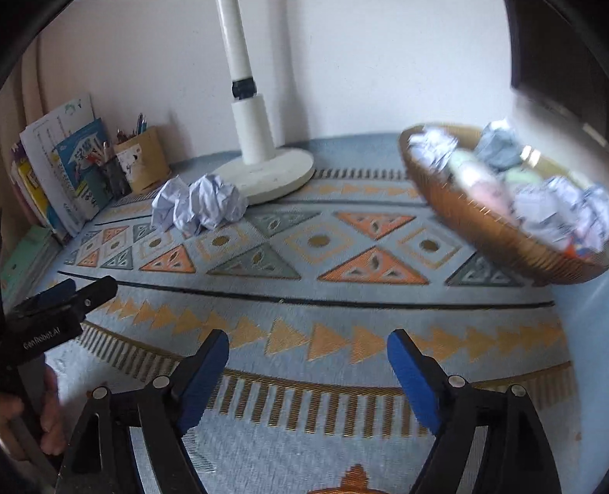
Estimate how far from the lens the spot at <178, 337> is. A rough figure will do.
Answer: About 15 centimeters
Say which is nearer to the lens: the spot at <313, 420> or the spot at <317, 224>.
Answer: The spot at <313, 420>
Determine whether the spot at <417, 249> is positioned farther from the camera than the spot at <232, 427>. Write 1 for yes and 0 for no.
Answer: 1
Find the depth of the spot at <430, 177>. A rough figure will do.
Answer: About 14 centimeters
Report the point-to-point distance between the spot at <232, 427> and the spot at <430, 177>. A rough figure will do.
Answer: About 21 centimeters
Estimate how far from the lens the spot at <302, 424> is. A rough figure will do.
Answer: About 10 centimeters
